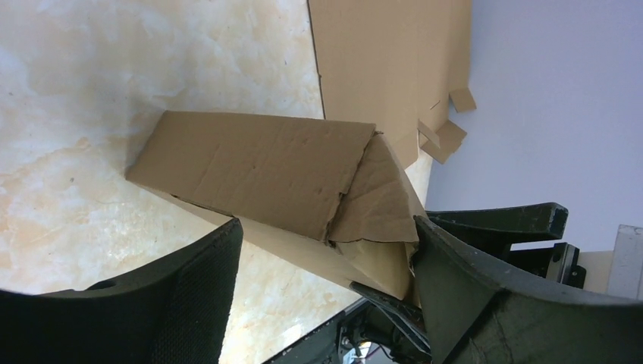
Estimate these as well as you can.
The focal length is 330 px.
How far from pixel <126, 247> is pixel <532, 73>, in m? roughly 0.814 metres
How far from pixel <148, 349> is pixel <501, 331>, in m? roughly 0.075 metres
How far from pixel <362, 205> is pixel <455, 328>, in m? roughly 0.061 metres
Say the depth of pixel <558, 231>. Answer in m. Its depth is about 0.188 metres.
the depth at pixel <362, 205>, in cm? It's roughly 14.0 centimetres from the lens.
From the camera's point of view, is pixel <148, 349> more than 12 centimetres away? no
